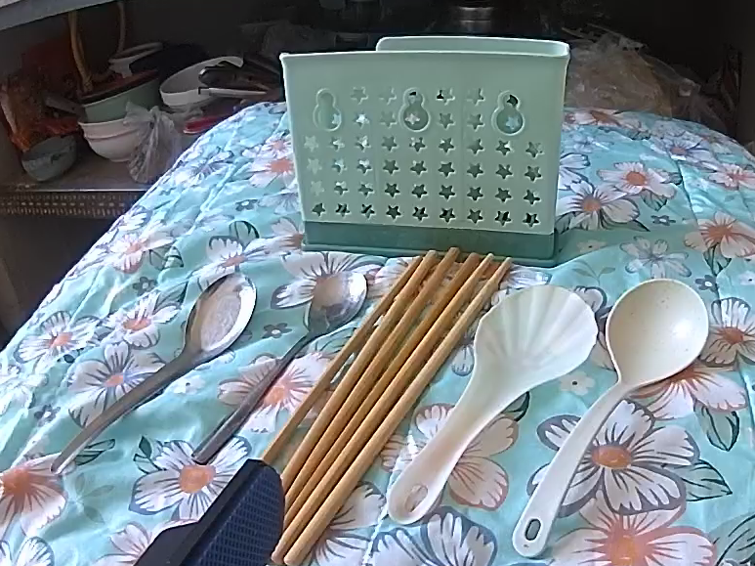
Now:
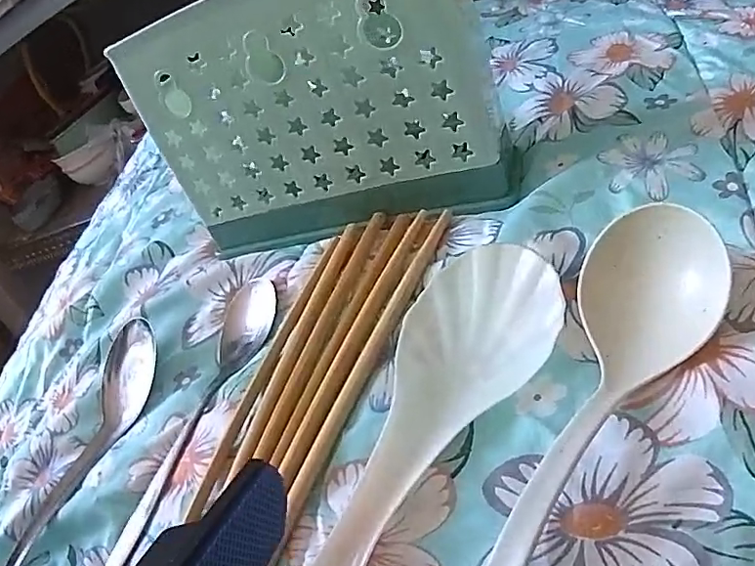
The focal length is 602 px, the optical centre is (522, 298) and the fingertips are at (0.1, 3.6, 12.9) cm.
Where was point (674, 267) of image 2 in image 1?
[671, 321]
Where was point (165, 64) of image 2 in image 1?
[331, 86]
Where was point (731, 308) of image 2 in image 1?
[702, 353]
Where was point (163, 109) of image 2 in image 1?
[314, 119]
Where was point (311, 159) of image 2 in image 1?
[418, 194]
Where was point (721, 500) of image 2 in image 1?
[692, 454]
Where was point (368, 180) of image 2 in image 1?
[455, 222]
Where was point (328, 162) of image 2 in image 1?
[430, 200]
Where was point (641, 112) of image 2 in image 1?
[649, 224]
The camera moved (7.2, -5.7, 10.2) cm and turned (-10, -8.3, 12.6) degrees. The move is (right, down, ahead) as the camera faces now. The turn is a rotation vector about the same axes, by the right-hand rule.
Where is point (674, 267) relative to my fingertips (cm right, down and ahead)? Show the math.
In image 1: (671, 321)
Lens distortion: small
Corrected for the turn = (671, 321) rotated by (10, 8.3, -12.6) degrees = (760, 169)
Parallax in y = 169 − 267 = -98 px
Pixels from centre = 169 − 298 = -129 px
Depth = (focal length × move down − pixels from centre × move ahead) ÷ parallax = (602 × (-5.7) − (-129) × 10.2) ÷ (-98) = (-3431.4 − (-1315.8)) ÷ (-98) = -2115.6 ÷ (-98) = 21.6 cm
Right of the camera = (x − centre x) × depth ÷ focal length = (674 − 522) × 21.6 ÷ 602 = 5.5 cm
Down from the camera = (y − centre y) × depth ÷ focal length = (267 − 298) × 21.6 ÷ 602 = -1.1 cm
Offset = (right, down, depth) − fingertips = (5.5, -1.1, 21.6) − (0.1, 3.6, 12.9) = (5.4, -4.7, 8.7) cm
Is that point where the fingertips would close? no
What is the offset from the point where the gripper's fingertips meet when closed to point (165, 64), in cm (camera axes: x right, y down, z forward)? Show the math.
In image 1: (331, 86)
Lens distortion: too large to triangulate
Depth ≈ 24.5 cm
Right of the camera ≈ -17.8 cm
Down from the camera ≈ -11.7 cm
Offset = (right, down, depth) − fingertips = (-17.8, -11.7, 24.5) − (0.1, 3.6, 12.9) = (-17.9, -15.3, 11.6) cm
Is that point where the fingertips would close? no
